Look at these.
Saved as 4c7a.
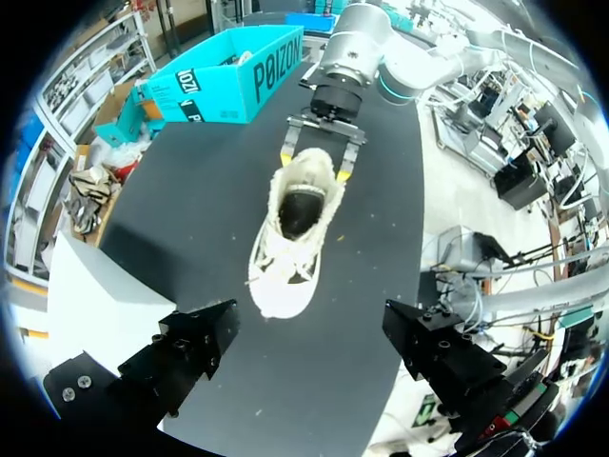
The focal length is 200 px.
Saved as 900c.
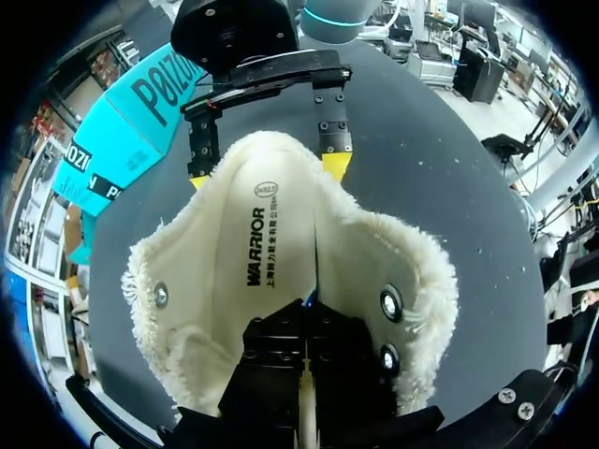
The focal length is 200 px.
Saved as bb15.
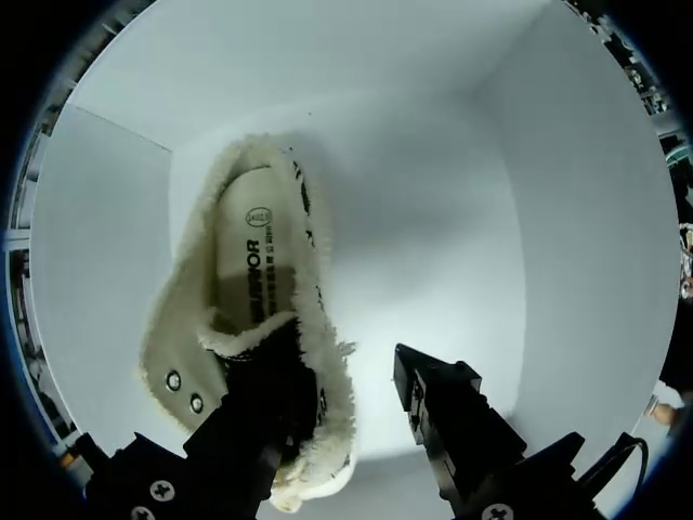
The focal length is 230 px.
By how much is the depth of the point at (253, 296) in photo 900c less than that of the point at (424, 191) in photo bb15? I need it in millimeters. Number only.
33
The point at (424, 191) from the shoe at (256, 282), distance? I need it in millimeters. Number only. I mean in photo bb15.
121
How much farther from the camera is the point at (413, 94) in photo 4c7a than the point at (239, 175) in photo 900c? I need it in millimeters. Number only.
160
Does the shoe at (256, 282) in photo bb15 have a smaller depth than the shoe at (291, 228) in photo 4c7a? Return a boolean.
true
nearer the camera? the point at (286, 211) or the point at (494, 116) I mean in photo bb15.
point at (286, 211)
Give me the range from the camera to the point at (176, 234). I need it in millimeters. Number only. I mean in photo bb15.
142
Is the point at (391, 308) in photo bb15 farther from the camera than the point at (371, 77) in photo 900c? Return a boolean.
false
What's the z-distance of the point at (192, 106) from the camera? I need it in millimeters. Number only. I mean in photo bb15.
102
